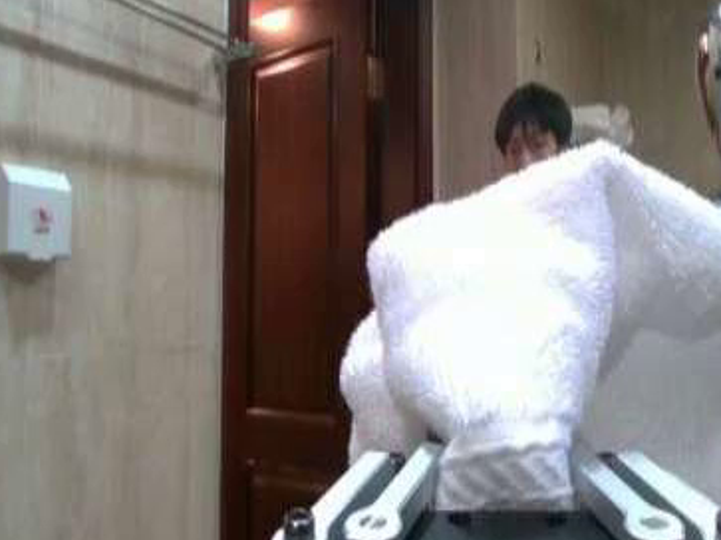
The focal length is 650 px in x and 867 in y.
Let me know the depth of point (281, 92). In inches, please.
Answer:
86.4 in
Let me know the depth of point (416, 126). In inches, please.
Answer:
74.3 in
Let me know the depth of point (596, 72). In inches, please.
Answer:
97.8 in
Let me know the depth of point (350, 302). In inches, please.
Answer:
78.3 in
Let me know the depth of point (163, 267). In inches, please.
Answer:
48.4 in
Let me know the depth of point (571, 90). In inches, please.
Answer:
88.5 in
